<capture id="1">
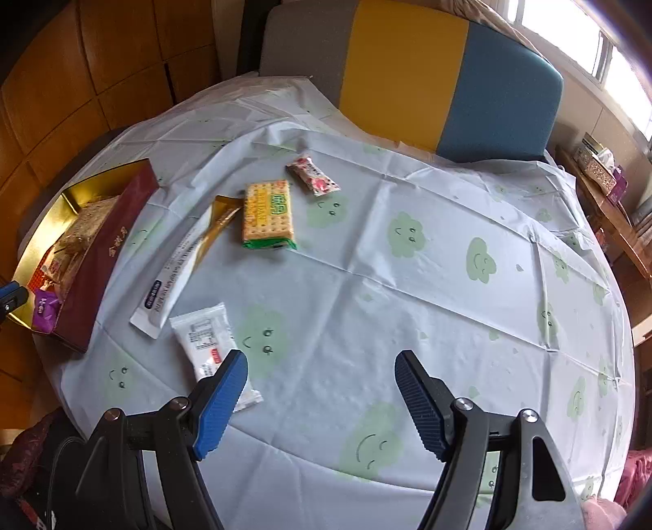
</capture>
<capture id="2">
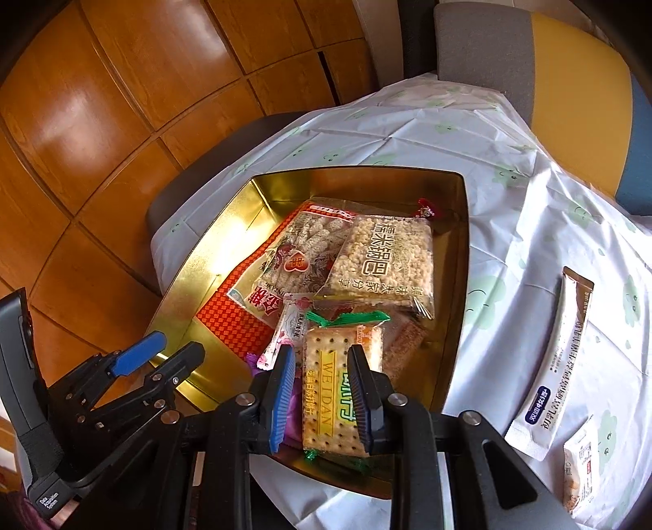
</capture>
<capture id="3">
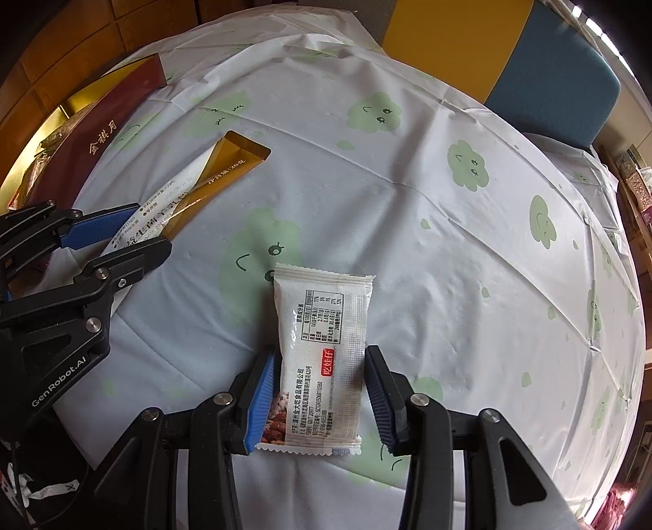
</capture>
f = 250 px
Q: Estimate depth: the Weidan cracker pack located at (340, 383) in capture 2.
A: Around 145 millimeters
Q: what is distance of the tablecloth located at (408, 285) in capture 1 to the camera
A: Around 230 millimeters
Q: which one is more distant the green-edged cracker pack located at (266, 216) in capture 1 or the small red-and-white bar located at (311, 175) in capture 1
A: The small red-and-white bar
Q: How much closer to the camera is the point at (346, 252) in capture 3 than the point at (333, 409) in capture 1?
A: 37 millimeters
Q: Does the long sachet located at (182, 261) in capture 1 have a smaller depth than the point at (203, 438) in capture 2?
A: No
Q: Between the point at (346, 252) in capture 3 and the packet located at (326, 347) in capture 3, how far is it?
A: Around 54 millimeters
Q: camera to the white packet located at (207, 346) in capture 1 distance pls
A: Around 178 millimeters
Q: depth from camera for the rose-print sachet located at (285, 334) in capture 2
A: Around 187 millimeters
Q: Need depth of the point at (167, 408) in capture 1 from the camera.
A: Around 66 millimeters
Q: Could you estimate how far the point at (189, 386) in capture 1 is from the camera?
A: Around 171 millimeters
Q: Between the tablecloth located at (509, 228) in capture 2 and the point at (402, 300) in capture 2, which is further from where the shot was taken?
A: The tablecloth located at (509, 228) in capture 2
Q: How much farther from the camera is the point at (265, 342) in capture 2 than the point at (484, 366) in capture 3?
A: 97 millimeters
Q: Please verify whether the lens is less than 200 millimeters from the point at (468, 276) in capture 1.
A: No
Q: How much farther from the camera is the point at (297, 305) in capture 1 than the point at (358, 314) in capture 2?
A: 54 millimeters
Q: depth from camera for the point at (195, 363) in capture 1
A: Around 167 millimeters
